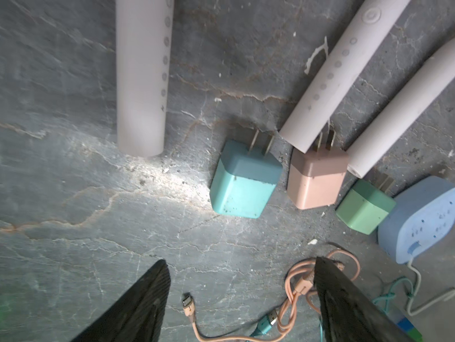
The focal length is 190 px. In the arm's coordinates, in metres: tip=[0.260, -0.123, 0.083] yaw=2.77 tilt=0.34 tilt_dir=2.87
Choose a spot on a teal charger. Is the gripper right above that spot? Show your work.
Teal charger: pixel (243, 181)
Where the gripper would land: (221, 210)
Offset right in the picture ≈ 0.016 m
Offset up in the picture ≈ 0.022 m
Picture right, in the arm's axes = (cos(yaw), sin(yaw)) = (cos(2.77), sin(2.77)) = (-0.932, 0.363)
Picture up, in the arm's axes = (-sin(yaw), cos(yaw)) = (-0.363, -0.932)
Move = offset right × picture right + offset up × picture up = 0.016 × (-0.932, 0.363) + 0.022 × (-0.363, -0.932) = (-0.023, -0.015) m
Goal = tip + move = (0.260, -0.123) + (-0.023, -0.015) = (0.237, -0.138) m
Length of the move = √((-0.023)² + (-0.015)²) = 0.027 m
Lined up (within 0.02 m)? 0.027 ≥ 0.02, so no
